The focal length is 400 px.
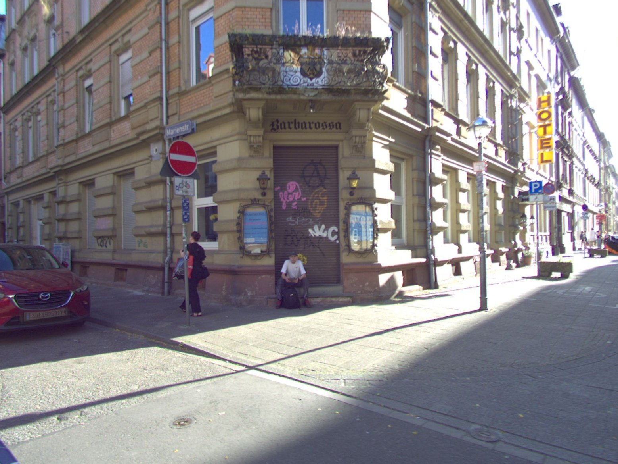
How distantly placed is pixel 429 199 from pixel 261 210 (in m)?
4.87

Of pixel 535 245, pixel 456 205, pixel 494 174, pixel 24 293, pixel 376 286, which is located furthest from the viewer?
pixel 535 245

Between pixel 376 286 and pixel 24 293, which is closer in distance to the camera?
pixel 24 293

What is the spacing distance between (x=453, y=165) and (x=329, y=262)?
604 centimetres

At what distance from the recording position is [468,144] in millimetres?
12992

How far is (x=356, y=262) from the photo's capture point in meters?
8.61

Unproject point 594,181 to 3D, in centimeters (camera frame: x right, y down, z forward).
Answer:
(3598, -615, 5144)

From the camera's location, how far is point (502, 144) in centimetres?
1686

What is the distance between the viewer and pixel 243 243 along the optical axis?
8.44 meters

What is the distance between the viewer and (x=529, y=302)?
8.50 metres

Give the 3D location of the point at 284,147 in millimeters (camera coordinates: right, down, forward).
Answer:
(-569, -1850, 8956)

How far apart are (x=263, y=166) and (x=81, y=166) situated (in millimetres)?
8927

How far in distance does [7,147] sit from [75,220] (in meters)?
10.4

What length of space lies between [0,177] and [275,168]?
19966 millimetres

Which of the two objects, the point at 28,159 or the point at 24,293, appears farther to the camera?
the point at 28,159

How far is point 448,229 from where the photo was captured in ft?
42.6

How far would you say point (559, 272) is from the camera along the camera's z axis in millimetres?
13984

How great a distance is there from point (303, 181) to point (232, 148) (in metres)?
1.71

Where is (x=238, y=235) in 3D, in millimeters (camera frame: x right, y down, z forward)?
(-1510, 68, 8410)

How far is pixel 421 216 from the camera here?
35.3 ft

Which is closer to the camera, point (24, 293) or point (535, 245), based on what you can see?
point (24, 293)

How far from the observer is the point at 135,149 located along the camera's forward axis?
11.2 m

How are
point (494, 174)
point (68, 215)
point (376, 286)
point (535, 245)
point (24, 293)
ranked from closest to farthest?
point (24, 293), point (376, 286), point (68, 215), point (494, 174), point (535, 245)
